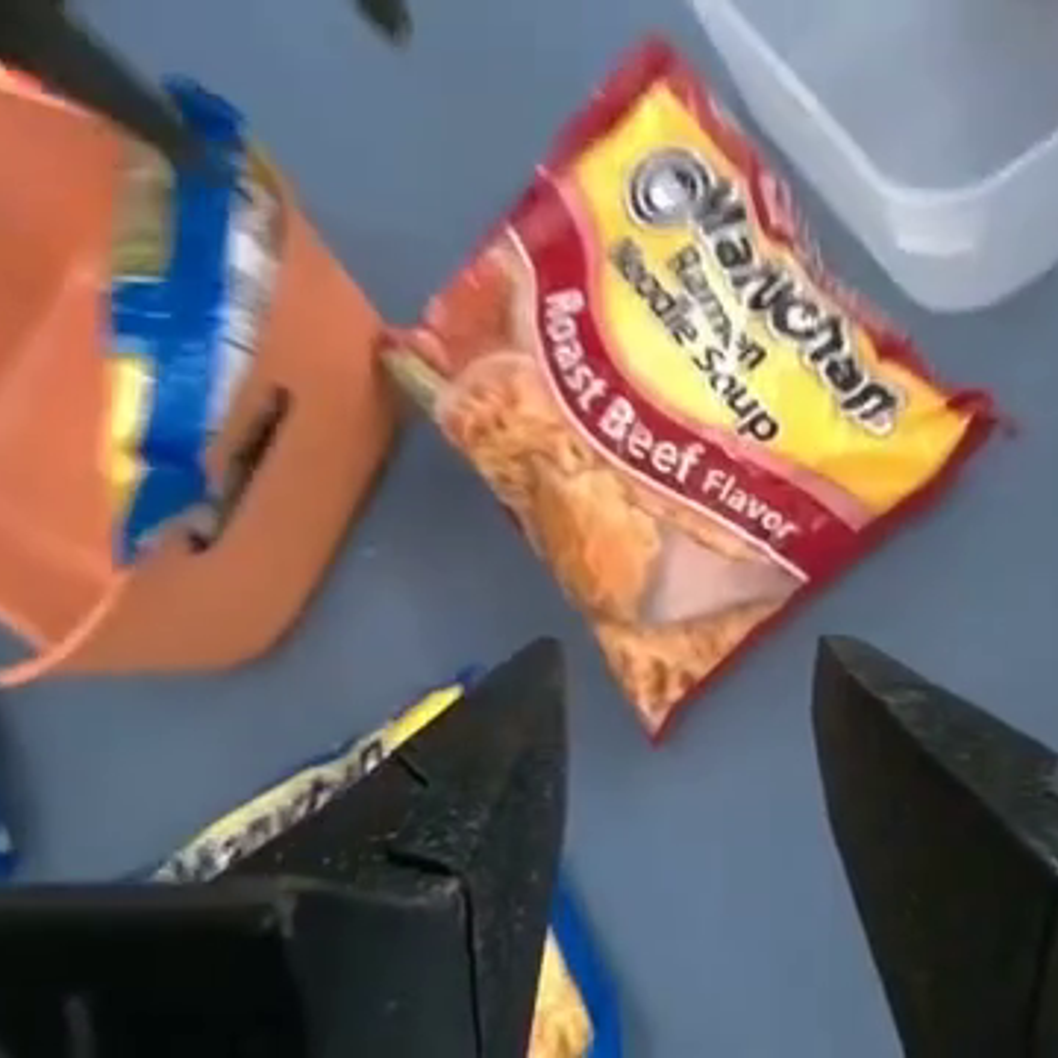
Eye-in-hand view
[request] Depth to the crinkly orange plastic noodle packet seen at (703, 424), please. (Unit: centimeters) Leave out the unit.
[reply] 21.6
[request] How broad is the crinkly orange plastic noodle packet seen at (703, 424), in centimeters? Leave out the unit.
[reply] 12.3
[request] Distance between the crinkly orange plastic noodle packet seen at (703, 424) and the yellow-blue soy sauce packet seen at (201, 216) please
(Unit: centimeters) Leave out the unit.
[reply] 12.4
